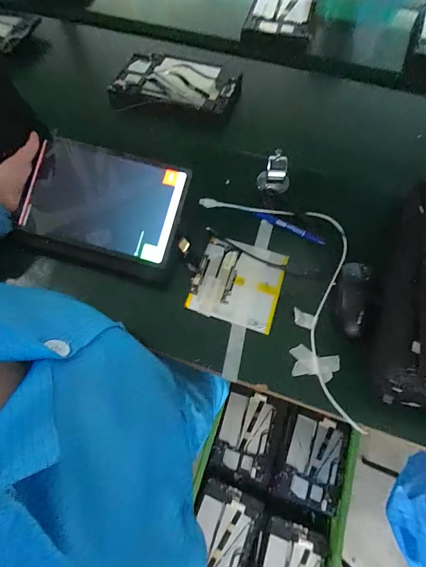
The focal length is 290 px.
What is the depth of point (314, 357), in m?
0.424
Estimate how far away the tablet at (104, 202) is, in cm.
43.5
